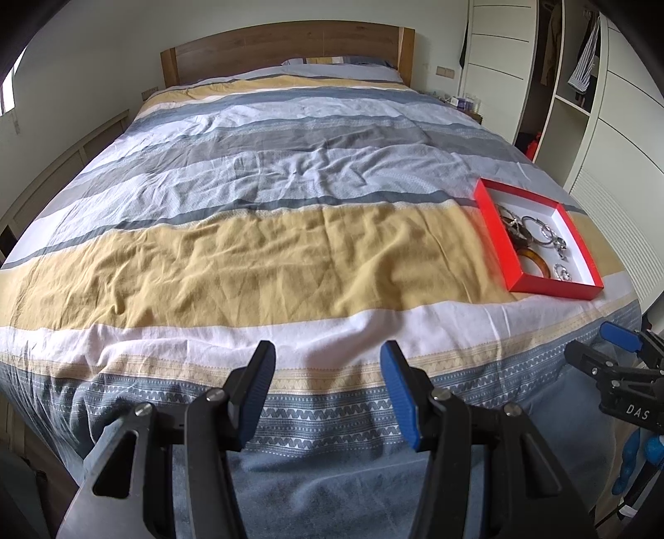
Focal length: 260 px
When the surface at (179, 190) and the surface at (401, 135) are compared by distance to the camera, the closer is the surface at (179, 190).
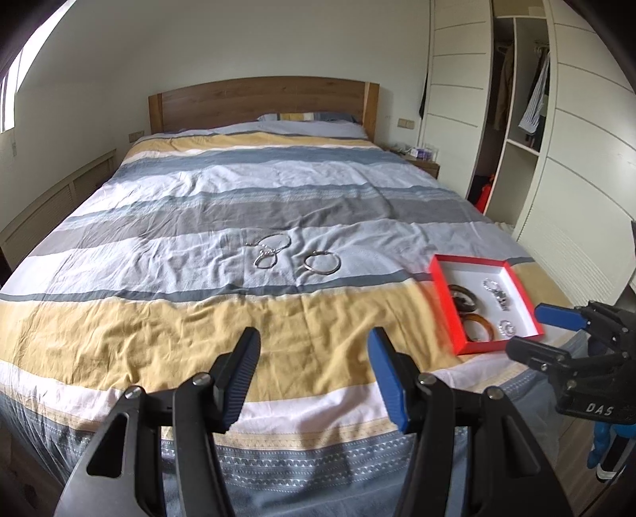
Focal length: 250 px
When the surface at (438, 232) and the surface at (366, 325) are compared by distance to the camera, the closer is the surface at (366, 325).
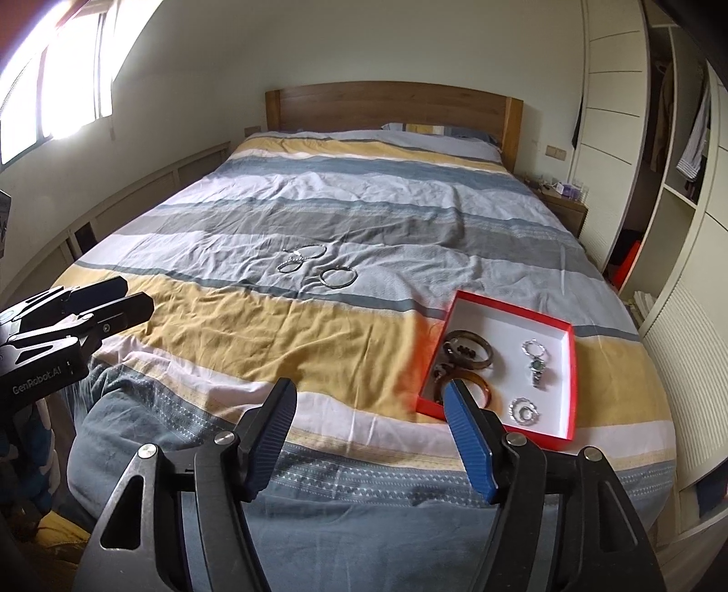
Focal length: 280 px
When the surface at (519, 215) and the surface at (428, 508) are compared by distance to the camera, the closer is the surface at (428, 508).
